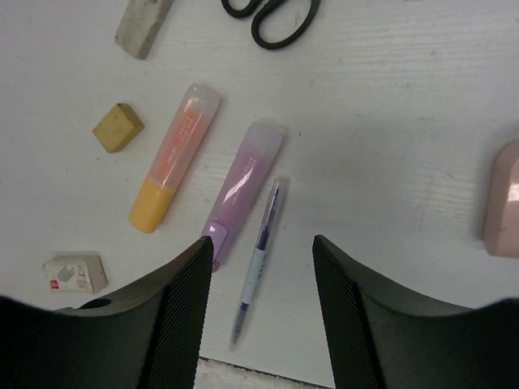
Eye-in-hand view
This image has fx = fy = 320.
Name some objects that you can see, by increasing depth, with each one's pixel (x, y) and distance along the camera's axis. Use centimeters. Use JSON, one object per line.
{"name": "gray block", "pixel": [139, 24], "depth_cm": 20.5}
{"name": "pink plastic object", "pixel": [258, 151], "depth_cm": 20.9}
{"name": "pink plastic object", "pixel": [199, 104], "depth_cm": 21.1}
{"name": "blue and white pen", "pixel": [272, 212], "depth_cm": 22.3}
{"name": "yellow block", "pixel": [121, 125], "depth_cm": 22.7}
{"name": "yellow block", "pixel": [152, 202], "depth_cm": 23.2}
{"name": "white eraser", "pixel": [68, 272], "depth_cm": 28.1}

